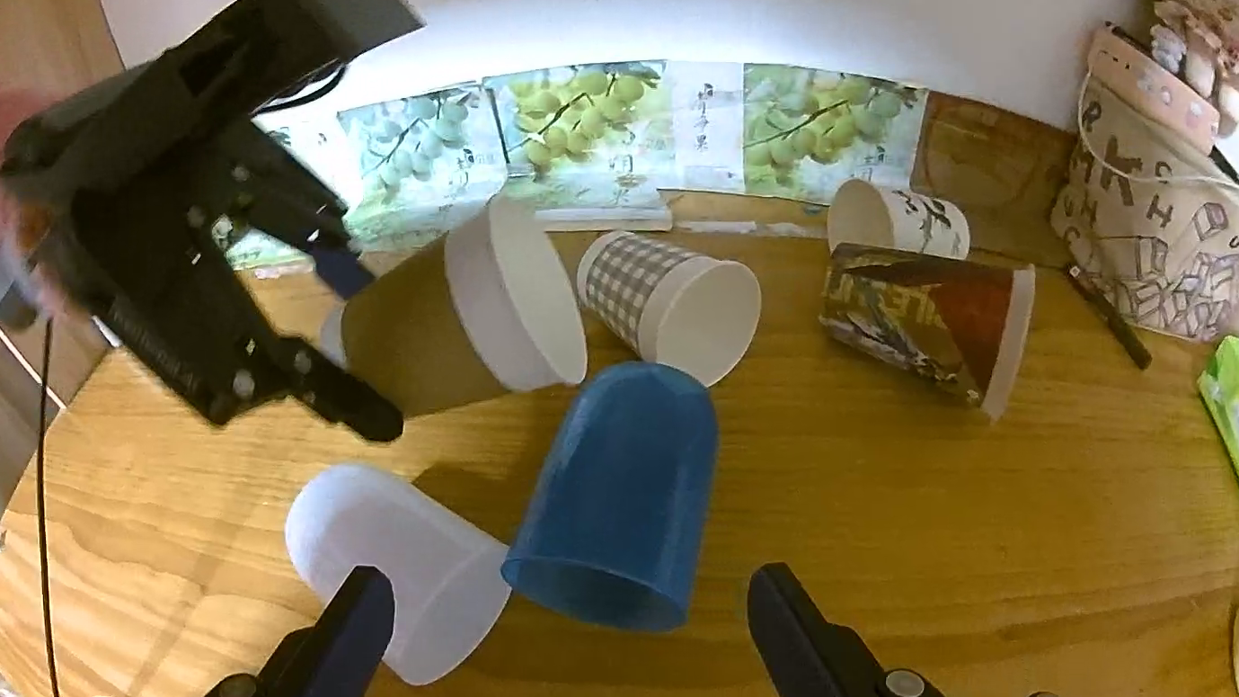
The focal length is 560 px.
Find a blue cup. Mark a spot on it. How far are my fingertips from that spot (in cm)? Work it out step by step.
Where the fingertips would meet: at (577, 577), depth: about 12.9 cm
Blue cup: at (606, 545), depth: about 17.6 cm
Ahead = object depth - fingertip depth = 17.6 - 12.9 = 4.7 cm
Right of the fingertips: about 1.0 cm
Down from the fingertips: about 0.2 cm
Straight-line distance = sqrt(ahead^2 + right^2 + down^2) = sqrt(4.7^2 + 1.0^2 + 0.2^2) = 4.8 cm
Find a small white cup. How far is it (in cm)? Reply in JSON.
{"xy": [686, 310], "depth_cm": 24.9}
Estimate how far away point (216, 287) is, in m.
0.127
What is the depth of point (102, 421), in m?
0.360
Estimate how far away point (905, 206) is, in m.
0.272
